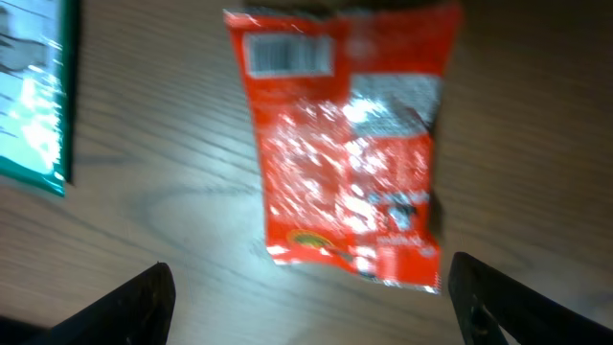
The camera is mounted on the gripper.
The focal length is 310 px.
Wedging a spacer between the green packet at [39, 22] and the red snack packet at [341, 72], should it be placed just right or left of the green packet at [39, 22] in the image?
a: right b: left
a

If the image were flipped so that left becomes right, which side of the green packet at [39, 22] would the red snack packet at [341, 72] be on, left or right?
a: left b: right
a

